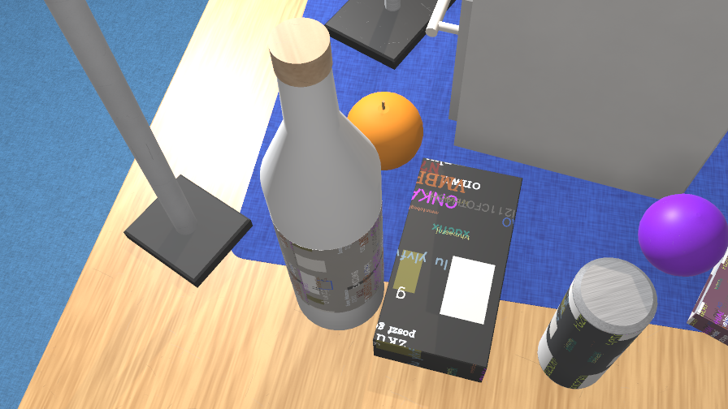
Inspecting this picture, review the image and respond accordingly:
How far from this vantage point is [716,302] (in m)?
0.551

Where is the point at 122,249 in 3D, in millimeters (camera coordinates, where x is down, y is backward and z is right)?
(40, -620, -217)

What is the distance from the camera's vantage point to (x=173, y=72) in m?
1.916

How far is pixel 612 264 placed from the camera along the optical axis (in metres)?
0.450

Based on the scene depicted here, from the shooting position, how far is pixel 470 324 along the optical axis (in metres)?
0.532

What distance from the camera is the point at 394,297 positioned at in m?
0.545

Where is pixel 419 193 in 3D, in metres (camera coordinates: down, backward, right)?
(-0.009, -0.592, 0.048)

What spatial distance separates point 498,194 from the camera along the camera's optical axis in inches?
23.19

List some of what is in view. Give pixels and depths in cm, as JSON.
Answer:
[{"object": "bottle", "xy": [322, 186], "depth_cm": 39.8}, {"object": "can", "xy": [596, 321], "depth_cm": 43.3}, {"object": "box", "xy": [449, 270], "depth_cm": 55.5}, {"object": "ball", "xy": [683, 234], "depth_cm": 53.8}]

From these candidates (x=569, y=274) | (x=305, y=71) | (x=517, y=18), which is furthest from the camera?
(x=569, y=274)

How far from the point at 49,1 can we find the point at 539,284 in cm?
42.4

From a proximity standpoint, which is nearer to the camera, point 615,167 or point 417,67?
point 615,167

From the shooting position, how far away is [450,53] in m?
0.723

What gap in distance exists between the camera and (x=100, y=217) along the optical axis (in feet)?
5.547

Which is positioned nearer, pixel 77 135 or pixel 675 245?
pixel 675 245

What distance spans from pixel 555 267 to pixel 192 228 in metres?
0.317

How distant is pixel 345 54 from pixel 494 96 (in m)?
0.203

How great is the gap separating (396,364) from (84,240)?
1.303 m
